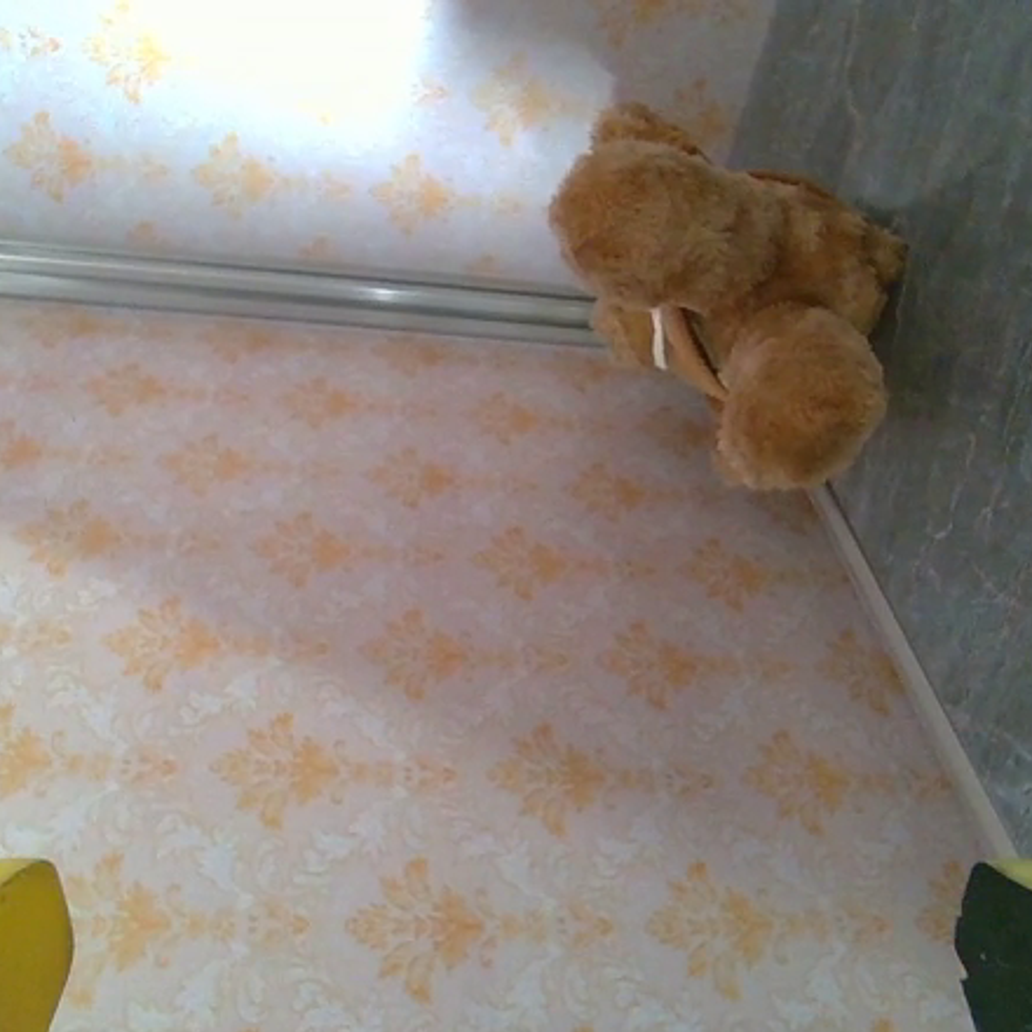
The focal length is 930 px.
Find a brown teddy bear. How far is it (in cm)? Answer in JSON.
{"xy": [742, 282], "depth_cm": 40.8}
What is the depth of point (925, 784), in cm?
45.4
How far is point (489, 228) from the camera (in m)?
0.68
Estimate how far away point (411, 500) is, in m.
0.56
